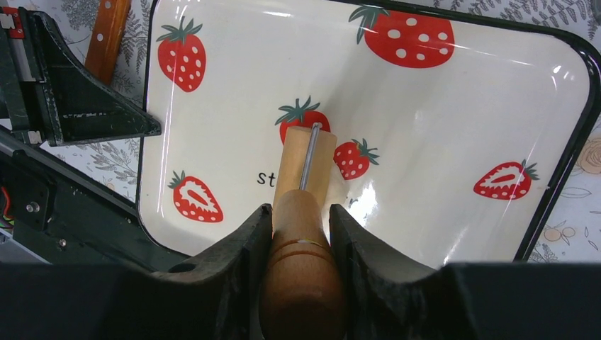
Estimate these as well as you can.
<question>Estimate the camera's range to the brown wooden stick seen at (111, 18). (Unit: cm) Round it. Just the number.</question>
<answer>29</answer>
